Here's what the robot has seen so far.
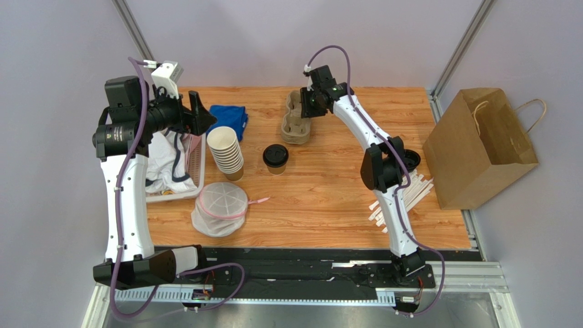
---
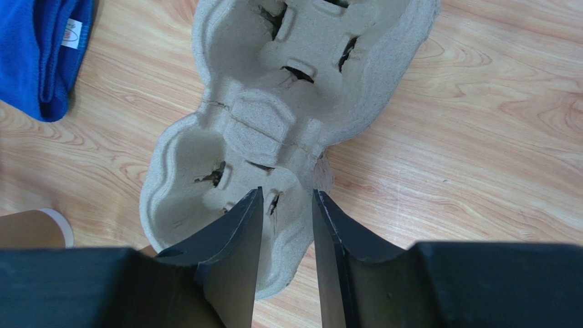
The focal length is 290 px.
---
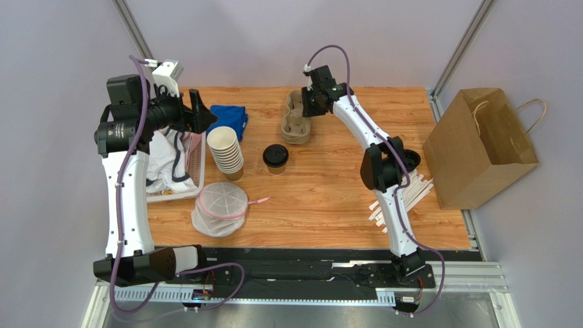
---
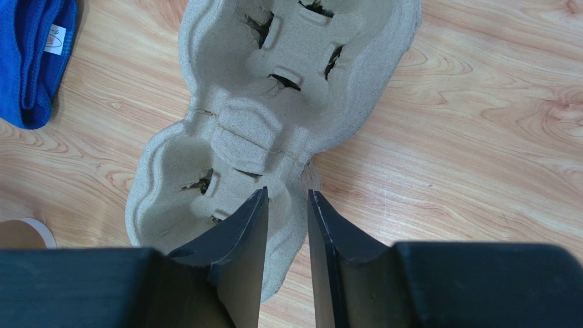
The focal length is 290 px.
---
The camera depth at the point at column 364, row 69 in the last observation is 13.5 centimetres.
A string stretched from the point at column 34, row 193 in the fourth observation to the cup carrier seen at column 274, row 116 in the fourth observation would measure 31.4 centimetres.
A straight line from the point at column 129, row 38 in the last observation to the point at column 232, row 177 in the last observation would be 16.5 centimetres long.
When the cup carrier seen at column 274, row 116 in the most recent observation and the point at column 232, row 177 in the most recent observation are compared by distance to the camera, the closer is the cup carrier seen at column 274, row 116 in the most recent observation.
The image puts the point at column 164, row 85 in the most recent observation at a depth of 25.9 centimetres.
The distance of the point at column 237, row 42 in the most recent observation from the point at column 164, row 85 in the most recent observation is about 12.3 centimetres.
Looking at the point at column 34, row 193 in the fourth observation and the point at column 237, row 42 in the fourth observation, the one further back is the point at column 34, row 193 in the fourth observation.
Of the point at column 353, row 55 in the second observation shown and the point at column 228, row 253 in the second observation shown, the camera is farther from the point at column 353, row 55 in the second observation shown.
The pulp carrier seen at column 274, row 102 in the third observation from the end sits 14.8 centimetres from the camera.
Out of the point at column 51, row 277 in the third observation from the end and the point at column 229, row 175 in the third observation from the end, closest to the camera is the point at column 51, row 277 in the third observation from the end.
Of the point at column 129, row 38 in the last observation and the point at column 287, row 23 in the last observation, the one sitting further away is the point at column 129, row 38 in the last observation.
